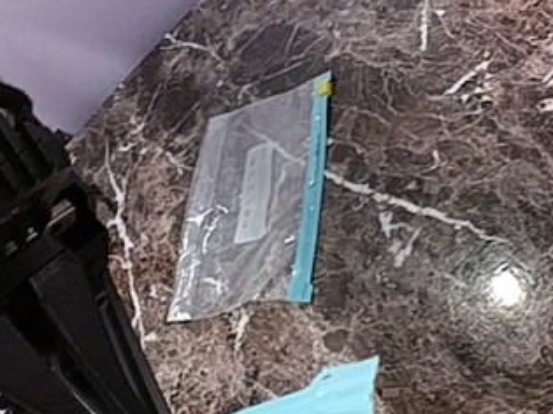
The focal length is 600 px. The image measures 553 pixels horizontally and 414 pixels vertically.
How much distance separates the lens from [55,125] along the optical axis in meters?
0.77

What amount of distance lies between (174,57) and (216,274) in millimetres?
325

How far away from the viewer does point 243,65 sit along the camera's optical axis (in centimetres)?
57.7

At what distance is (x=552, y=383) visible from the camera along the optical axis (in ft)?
0.88

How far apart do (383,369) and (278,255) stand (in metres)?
0.12

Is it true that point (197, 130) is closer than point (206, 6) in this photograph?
Yes

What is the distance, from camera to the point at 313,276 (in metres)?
0.40

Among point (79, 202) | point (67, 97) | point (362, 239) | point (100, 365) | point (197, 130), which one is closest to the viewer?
point (100, 365)

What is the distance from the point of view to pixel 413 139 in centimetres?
40.3

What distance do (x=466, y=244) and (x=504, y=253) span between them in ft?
0.08

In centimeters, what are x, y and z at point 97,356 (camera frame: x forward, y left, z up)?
(18.8, 5.9, -4.9)

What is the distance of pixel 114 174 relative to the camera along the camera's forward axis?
2.037ft

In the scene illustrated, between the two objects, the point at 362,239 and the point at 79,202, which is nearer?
the point at 79,202

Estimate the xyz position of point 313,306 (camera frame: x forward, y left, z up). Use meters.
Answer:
(0.384, -0.023, -0.064)

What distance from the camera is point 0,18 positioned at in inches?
25.98

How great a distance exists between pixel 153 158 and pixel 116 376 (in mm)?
418

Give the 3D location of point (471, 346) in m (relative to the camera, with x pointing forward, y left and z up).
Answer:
(0.307, -0.104, -0.076)

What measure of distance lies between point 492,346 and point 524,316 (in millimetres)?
23

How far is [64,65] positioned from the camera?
28.71 inches

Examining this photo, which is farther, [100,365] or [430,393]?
[430,393]

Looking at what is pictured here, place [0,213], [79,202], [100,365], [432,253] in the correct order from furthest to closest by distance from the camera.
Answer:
[432,253] > [79,202] > [100,365] > [0,213]

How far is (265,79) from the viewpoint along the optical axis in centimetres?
54.1

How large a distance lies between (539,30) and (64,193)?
0.34m
